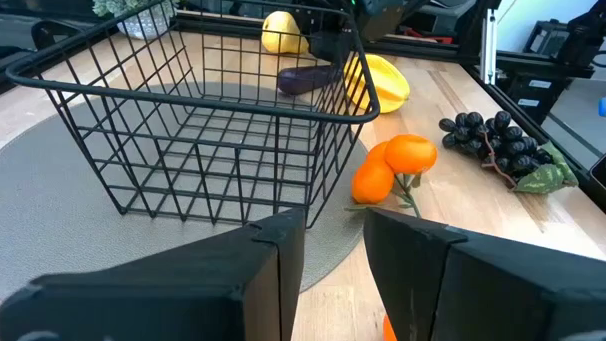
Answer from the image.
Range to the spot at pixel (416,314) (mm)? 71 millimetres or so.
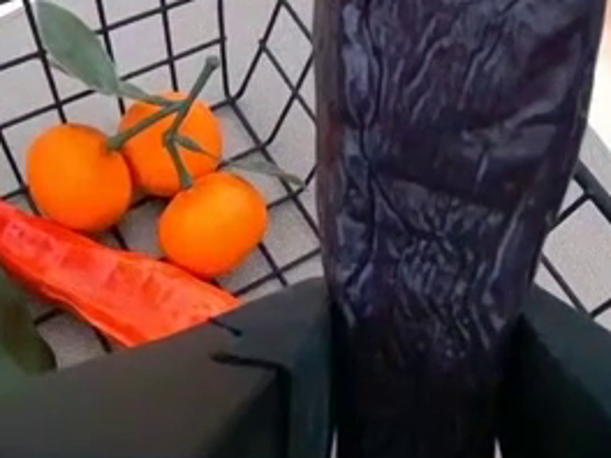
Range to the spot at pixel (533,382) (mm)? 80 millimetres or so.
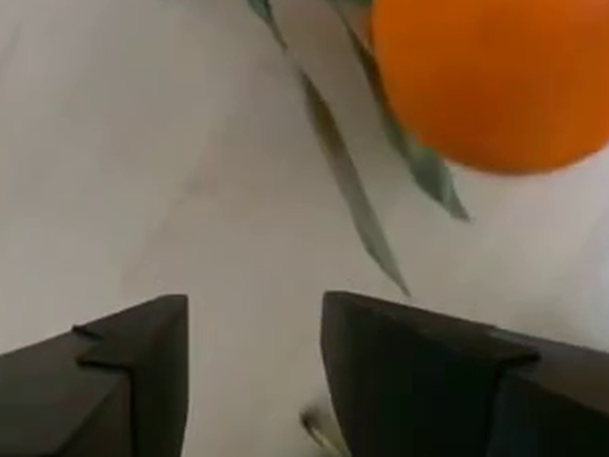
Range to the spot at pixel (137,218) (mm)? 156 millimetres or so.
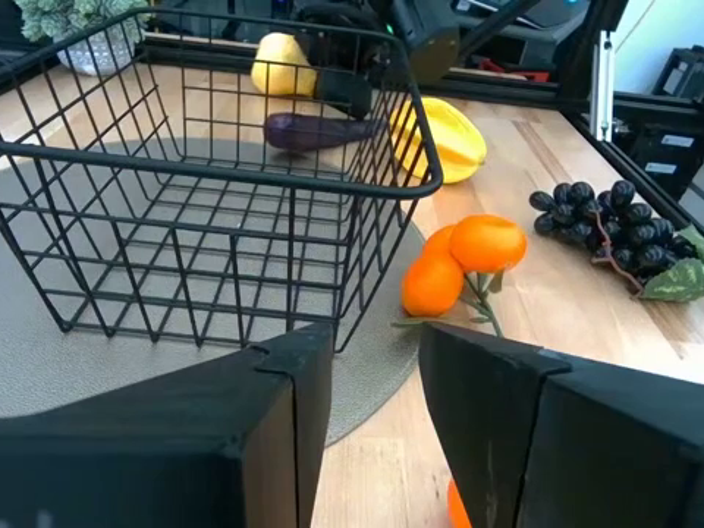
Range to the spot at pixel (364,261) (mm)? 370 millimetres or so.
